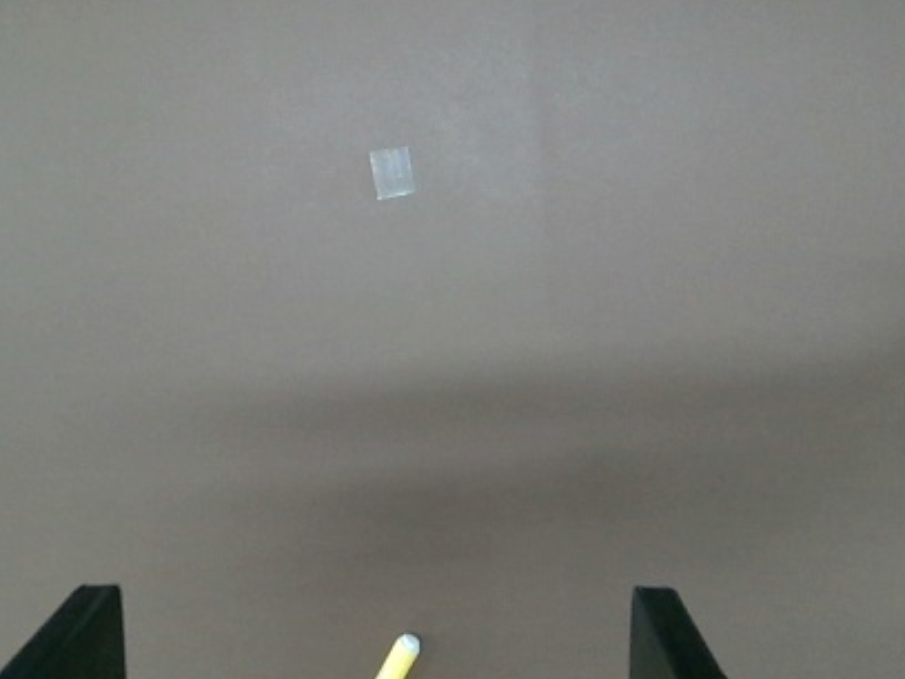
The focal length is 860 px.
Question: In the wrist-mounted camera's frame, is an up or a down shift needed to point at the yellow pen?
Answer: It has to go down to point at the yellow pen.

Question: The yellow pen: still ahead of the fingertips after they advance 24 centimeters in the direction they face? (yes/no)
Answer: Yes.

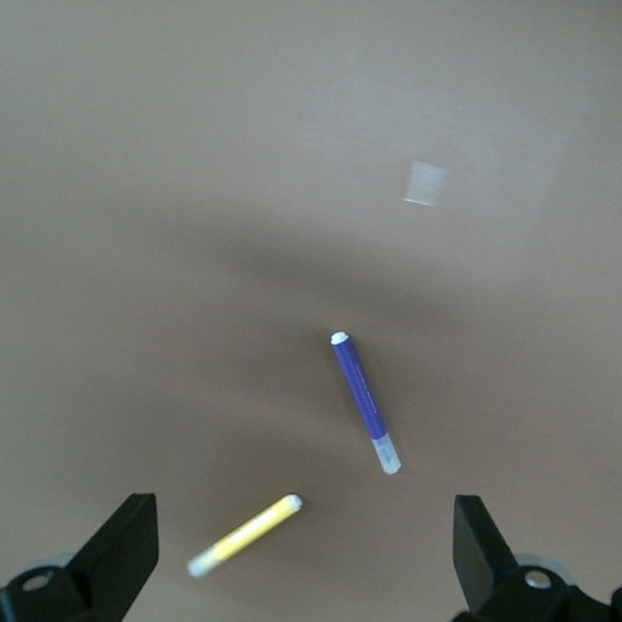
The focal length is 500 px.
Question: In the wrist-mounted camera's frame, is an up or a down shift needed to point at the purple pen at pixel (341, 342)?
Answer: It has to go up to point at the purple pen at pixel (341, 342).

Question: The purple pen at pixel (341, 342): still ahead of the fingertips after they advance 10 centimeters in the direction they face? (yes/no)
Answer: Yes.

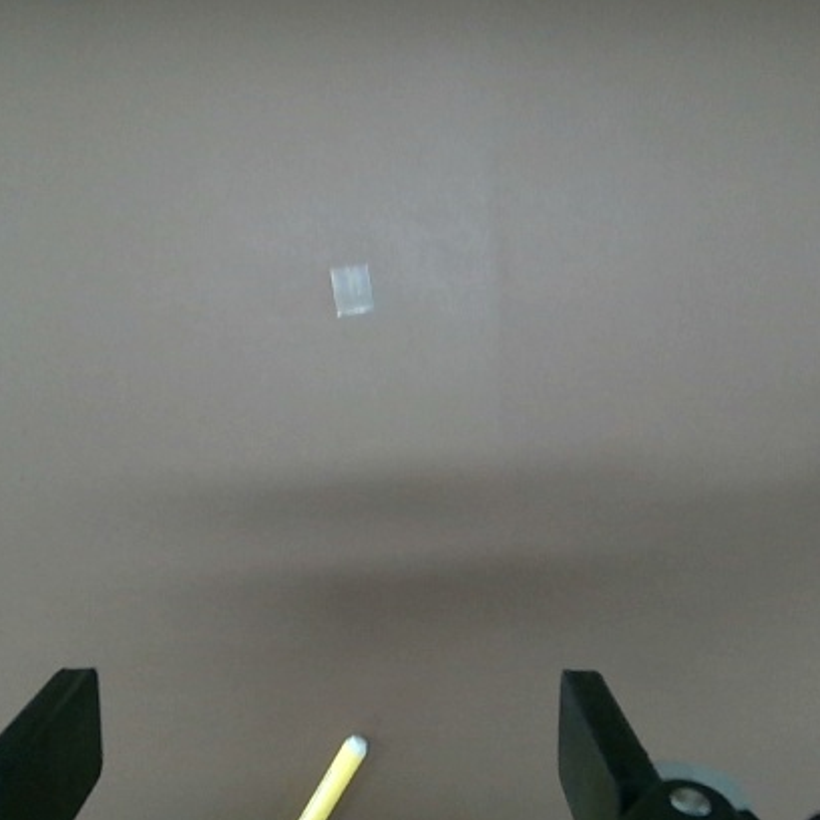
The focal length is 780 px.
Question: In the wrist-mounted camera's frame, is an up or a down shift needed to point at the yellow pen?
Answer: It has to go down to point at the yellow pen.

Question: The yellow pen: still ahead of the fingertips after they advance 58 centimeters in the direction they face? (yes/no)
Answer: No.

